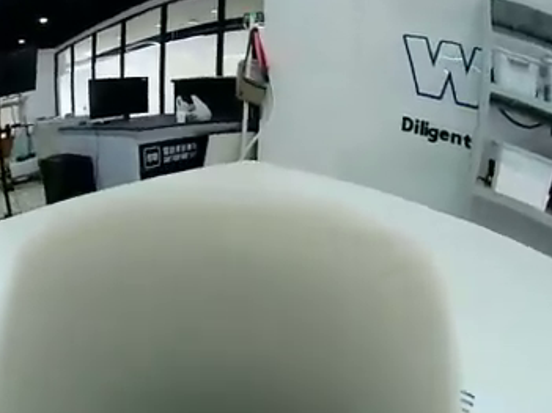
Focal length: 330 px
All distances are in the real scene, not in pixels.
### Quick check: how far is the point at x=142, y=145 from the point at x=140, y=63? Reply in plain English.
~2.80m

### Which one is closer to the lens, the point at x=120, y=90 or the point at x=142, y=145, in this image? Reply in plain English.
The point at x=142, y=145 sits closer.

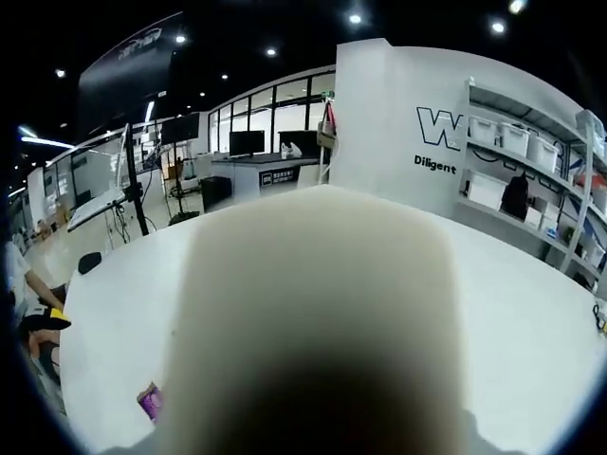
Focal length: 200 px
### Quick check: how far is the point at x=333, y=282 from the point at x=205, y=329? Reply in plain English.
~0.22m

### Which one is closer to the lens, the point at x=290, y=138 or the point at x=400, y=181, in this image? Reply in plain English.
The point at x=400, y=181 sits closer.

